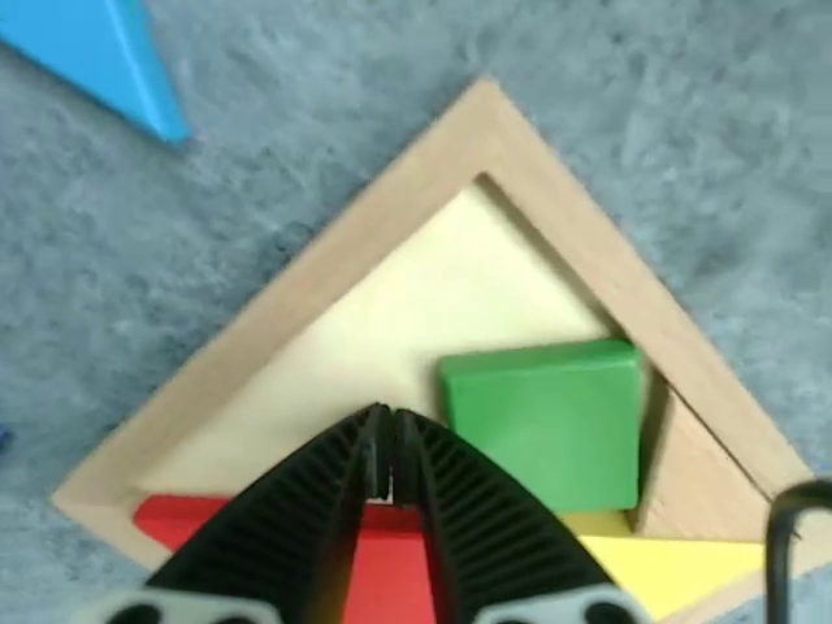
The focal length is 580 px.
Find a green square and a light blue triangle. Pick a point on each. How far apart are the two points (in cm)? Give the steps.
Green square: at (550, 412), depth ≈ 10.8 cm
Light blue triangle: at (94, 42), depth ≈ 8.4 cm
Gap across the image ≈ 9.0 cm
Depth gap = 10.8 - 8.4 = 2.4 cm
Distance = √(gap across the image² + depth gap²) = √(9.0² + 2.4²) = 9.3 cm
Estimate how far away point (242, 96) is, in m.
0.10
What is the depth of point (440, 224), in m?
0.10
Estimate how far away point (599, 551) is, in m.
0.12
